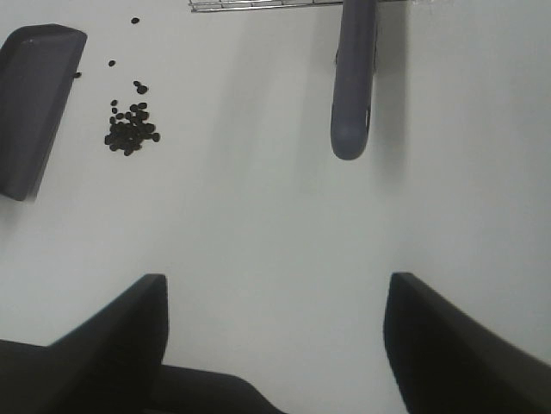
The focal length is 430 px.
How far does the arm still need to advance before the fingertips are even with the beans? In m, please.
about 0.38 m
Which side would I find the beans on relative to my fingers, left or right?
left
